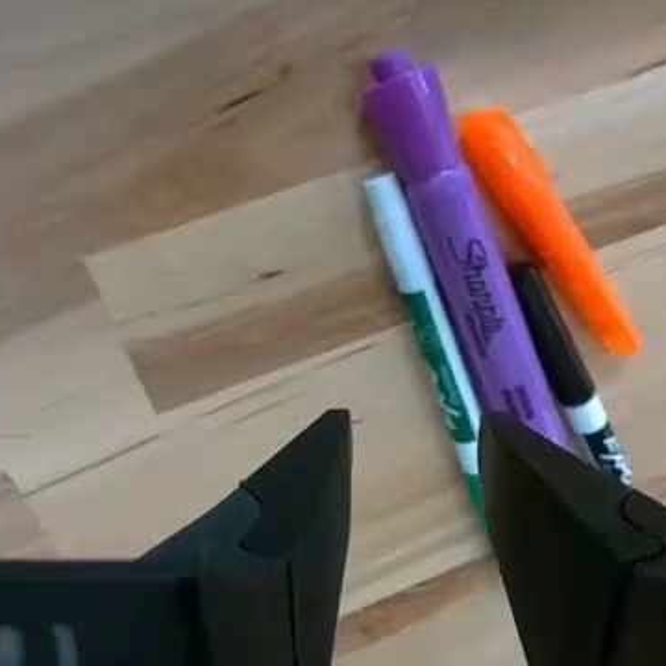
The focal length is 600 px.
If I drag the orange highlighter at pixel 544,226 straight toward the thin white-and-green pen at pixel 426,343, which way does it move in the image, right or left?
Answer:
left
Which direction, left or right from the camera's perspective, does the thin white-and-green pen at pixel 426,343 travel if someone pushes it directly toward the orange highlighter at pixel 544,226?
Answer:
right
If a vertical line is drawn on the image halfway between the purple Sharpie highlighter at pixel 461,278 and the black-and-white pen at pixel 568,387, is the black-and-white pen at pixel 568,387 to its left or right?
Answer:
right
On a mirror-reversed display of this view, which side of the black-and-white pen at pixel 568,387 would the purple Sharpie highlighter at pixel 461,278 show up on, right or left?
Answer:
right
